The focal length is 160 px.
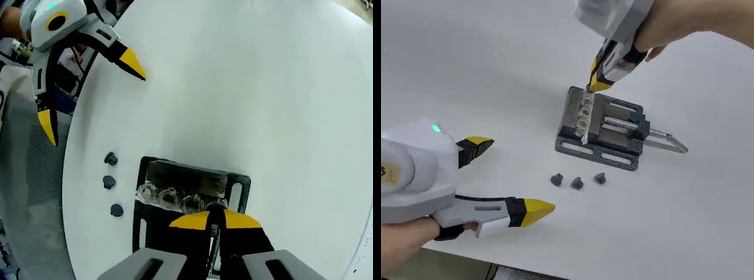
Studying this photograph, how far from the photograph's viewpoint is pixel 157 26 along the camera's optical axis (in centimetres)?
24.7

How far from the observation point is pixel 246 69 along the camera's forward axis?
0.197 m

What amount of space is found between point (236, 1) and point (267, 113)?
25.6 cm

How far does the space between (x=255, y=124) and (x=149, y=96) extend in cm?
15.0

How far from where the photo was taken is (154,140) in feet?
0.680

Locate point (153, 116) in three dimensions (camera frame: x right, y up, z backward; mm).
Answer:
(-45, 31, -213)

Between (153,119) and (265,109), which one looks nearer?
(265,109)

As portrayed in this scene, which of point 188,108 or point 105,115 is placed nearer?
point 188,108

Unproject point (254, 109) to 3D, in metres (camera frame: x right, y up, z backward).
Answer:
(0.085, 0.038, -0.187)

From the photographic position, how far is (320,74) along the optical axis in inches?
6.72

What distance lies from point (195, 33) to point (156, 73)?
0.321 feet

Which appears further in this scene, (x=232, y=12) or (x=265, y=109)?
(x=232, y=12)

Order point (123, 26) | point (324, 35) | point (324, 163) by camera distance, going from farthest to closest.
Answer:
point (123, 26)
point (324, 35)
point (324, 163)

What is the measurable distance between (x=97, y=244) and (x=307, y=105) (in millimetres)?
398

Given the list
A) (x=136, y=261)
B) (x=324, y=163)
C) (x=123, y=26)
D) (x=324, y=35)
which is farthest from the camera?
(x=123, y=26)

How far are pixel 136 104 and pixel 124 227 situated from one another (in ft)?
0.585

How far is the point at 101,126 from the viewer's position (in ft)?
0.758

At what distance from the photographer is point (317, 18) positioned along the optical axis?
0.598 feet

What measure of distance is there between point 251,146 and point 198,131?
0.220 feet

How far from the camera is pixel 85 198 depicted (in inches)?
8.65

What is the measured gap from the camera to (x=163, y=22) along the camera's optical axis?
246 mm

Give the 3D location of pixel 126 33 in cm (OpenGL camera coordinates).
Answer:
(-13.1, 21.3, -26.2)

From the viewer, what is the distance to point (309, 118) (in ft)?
0.551
